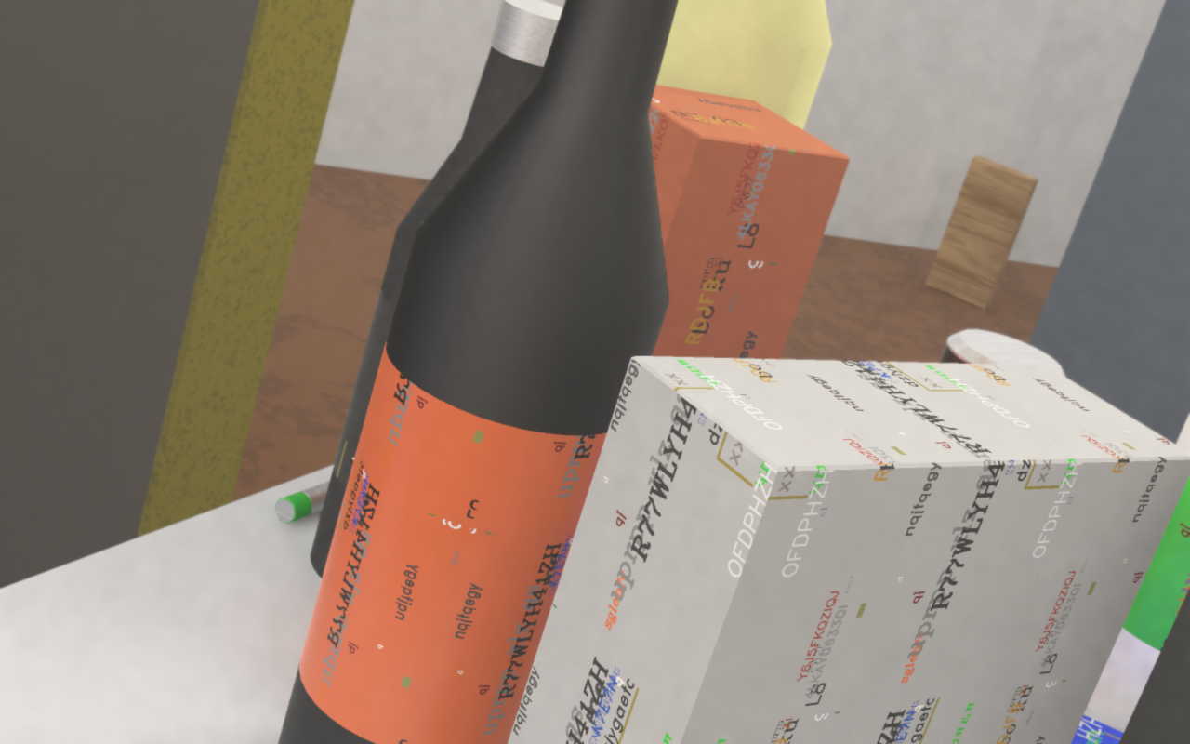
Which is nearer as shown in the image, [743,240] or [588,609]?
[588,609]

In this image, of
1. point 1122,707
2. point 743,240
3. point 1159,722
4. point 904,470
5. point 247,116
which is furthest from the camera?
point 247,116

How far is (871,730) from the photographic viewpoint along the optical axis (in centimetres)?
48.3

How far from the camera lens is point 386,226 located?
10.967 feet

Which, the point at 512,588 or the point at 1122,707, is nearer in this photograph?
the point at 512,588

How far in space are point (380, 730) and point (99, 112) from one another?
57.4 cm

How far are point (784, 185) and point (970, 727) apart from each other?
0.791 ft

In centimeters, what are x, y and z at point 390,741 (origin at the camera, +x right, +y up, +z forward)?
(-6.1, -11.0, 55.6)

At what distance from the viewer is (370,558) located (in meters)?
0.545

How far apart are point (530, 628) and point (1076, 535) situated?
160 mm

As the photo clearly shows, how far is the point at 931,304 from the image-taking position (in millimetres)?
3918

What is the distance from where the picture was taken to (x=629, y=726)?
455 millimetres

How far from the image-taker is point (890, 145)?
417.1 cm

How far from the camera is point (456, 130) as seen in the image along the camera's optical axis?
3673mm

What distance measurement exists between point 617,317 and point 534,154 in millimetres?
50

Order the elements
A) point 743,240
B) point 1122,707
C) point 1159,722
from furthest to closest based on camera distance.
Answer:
point 1122,707 > point 743,240 > point 1159,722

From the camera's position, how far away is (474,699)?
55.4cm

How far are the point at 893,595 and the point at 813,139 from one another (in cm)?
28.1

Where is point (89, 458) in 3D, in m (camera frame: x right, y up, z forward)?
(-0.311, -0.053, 1.153)

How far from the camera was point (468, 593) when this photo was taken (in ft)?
1.765

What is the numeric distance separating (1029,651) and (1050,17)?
391.0 centimetres

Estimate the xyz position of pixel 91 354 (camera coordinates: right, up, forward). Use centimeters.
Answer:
(-29.9, 1.0, 111.2)
